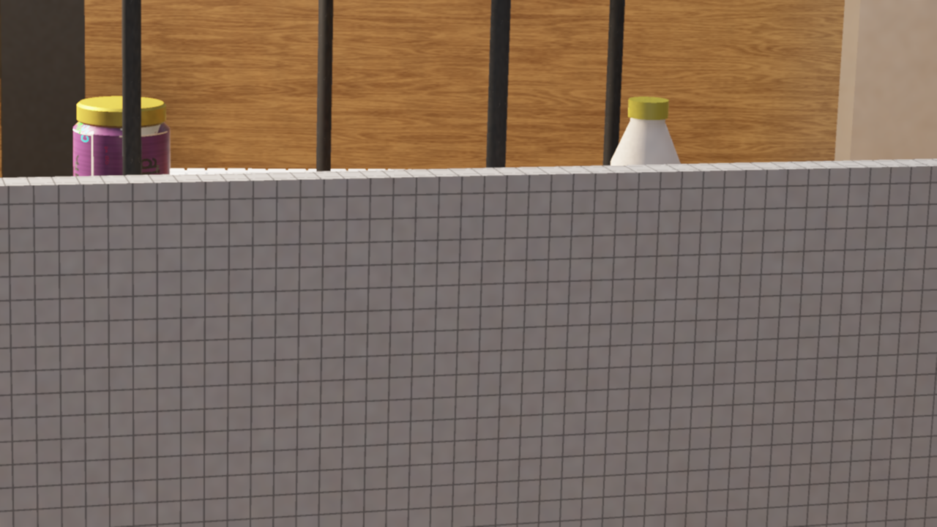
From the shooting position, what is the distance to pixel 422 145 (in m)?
5.010

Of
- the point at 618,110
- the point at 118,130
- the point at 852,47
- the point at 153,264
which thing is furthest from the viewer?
the point at 852,47

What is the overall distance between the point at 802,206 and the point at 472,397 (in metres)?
0.198

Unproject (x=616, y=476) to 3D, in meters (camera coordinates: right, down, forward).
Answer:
(0.077, 0.110, 1.184)

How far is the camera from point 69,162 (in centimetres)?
406.0

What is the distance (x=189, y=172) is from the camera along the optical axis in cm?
213.4

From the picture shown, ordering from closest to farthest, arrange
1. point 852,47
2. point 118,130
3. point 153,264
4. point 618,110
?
point 153,264, point 118,130, point 618,110, point 852,47

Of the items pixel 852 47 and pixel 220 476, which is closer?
pixel 220 476

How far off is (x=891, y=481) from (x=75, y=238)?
17.99 inches

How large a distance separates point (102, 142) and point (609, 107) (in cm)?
45.0

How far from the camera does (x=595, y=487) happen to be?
118.2 cm

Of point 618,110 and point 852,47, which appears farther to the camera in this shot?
point 852,47

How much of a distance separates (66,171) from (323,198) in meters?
3.025

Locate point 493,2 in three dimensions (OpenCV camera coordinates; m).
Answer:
(0.016, -0.170, 1.488)

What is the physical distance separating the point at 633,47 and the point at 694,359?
12.619ft

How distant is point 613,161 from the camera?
1.710 meters

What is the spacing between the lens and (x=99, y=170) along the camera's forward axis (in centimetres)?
174.6

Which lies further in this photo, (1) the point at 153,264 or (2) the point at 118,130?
(2) the point at 118,130

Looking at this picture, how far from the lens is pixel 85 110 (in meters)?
1.747

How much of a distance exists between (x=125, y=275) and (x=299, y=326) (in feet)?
0.294

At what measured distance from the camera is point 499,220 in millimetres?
1136

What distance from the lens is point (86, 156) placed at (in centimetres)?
175.0

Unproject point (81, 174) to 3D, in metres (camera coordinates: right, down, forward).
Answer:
(-0.297, -0.068, 1.757)
